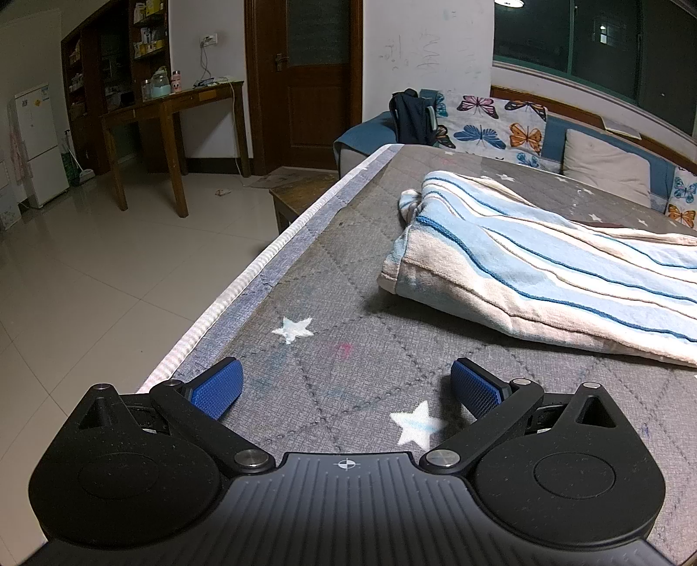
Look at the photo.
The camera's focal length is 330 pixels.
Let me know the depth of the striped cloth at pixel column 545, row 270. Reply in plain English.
Approximately 0.22 meters.

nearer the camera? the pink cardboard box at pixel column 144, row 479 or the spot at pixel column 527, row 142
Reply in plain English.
I don't see any pink cardboard box in this image.

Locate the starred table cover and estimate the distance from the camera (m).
column 349, row 305, 0.22 meters

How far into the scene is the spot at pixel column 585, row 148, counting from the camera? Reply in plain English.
Around 1.38 meters.

